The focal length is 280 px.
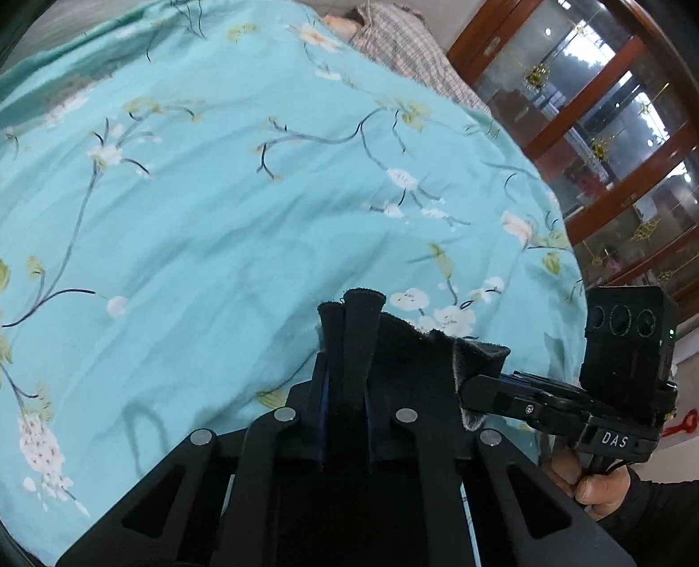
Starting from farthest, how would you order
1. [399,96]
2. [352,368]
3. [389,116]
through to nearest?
1. [399,96]
2. [389,116]
3. [352,368]

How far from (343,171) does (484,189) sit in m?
0.174

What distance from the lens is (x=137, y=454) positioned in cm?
7.8

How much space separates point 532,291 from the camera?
221 millimetres

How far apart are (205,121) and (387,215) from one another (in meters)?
0.149

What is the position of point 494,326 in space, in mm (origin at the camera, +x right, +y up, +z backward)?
(107, -31, -180)

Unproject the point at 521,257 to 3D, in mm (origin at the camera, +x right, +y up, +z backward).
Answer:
(168, 27, -230)

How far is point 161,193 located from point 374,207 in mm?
138

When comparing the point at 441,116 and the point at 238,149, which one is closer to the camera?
the point at 238,149

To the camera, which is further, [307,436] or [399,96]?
[399,96]

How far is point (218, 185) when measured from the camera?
0.141m

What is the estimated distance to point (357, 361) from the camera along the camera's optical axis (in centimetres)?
9.9

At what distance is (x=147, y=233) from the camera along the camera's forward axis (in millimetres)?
115

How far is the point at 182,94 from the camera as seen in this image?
151mm

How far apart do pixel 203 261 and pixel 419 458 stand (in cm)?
12.6

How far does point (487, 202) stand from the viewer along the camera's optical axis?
0.253 m

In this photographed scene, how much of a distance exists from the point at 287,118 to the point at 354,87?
0.127 meters

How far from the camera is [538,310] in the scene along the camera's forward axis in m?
0.217

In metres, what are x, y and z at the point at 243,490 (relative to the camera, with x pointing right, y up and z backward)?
(-0.024, -0.046, -0.045)

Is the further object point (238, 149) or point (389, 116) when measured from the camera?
point (389, 116)

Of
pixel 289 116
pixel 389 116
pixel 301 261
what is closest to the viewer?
pixel 301 261

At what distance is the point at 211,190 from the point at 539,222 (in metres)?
0.340

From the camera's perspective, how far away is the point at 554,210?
11.62 inches
